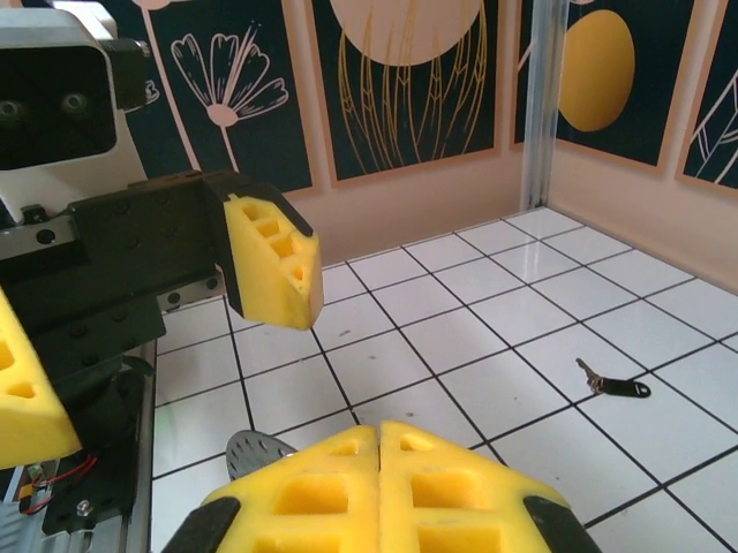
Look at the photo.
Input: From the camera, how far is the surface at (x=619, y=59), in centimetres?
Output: 67.5 centimetres
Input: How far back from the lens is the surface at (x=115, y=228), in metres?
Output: 0.179 metres
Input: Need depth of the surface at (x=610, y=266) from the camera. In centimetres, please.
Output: 65.6 centimetres
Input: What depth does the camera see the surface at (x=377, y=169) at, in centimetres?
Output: 78.3 centimetres
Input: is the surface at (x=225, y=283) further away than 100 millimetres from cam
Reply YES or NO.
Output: YES
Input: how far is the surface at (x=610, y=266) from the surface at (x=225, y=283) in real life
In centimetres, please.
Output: 60.8 centimetres
